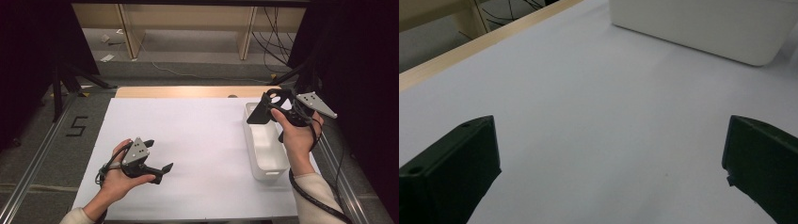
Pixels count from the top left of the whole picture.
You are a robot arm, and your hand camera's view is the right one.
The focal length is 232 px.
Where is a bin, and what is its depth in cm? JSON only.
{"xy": [707, 27], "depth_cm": 32.2}
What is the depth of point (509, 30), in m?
0.495
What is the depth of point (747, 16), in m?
0.284
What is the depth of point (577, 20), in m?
0.470
